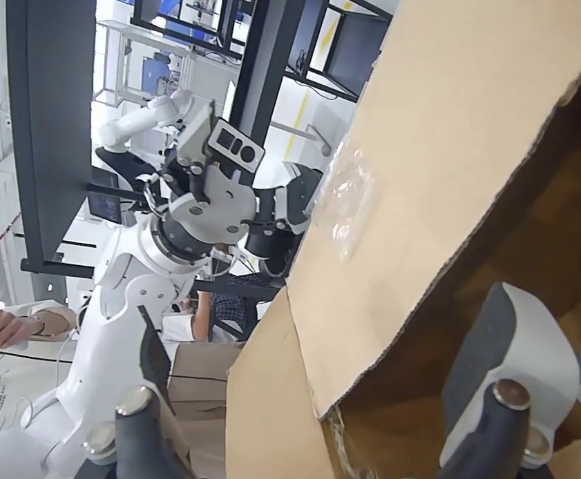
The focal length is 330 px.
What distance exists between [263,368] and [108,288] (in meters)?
0.227

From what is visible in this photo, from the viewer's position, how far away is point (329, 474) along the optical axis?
0.494 ft

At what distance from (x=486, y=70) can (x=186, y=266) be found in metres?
0.322

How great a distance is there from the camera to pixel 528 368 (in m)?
0.067

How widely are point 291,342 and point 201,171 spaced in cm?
15.4

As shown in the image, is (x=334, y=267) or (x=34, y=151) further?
(x=34, y=151)

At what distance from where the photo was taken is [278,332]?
246 millimetres

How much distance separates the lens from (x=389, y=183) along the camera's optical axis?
14.8 cm

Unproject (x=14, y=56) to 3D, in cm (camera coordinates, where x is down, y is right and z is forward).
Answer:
(-23.6, -35.9, 46.2)

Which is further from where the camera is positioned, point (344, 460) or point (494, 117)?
point (344, 460)

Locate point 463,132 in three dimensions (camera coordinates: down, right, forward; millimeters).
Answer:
(-37, 60, 112)

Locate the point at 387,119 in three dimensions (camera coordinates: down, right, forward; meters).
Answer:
(-0.056, 0.045, 0.157)

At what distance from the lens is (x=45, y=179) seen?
587 mm

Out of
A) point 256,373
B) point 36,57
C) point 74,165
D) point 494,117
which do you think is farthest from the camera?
point 74,165

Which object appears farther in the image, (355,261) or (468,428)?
(355,261)

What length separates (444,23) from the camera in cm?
13.1

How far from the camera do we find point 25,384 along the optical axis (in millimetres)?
700

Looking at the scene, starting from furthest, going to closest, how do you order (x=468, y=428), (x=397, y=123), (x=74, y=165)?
(x=74, y=165)
(x=397, y=123)
(x=468, y=428)

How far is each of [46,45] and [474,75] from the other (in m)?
0.618

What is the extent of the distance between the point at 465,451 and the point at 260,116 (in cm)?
53.1

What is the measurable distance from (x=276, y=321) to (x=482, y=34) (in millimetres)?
213

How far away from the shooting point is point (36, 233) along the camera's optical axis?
0.588m

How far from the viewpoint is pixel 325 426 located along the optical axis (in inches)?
6.59
